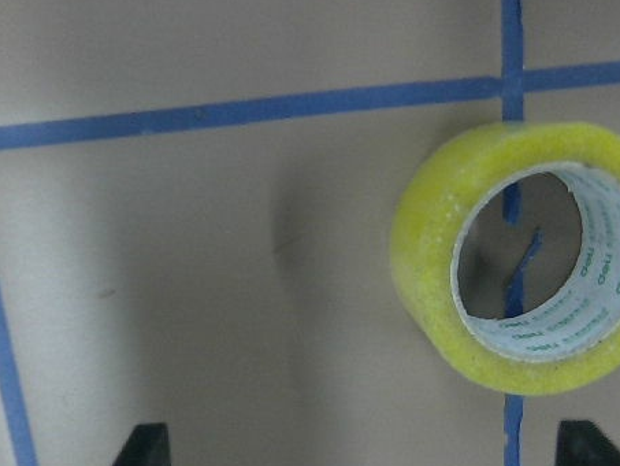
Q1. What's the along-axis gap between the gripper tips and the tape at <567, 343> (cm)?
A1. About 11.6 cm along the axis.

Q2. With respect to the gripper, is the tape at <567, 343> located on the left or on the right?
A2. Right, that's it.

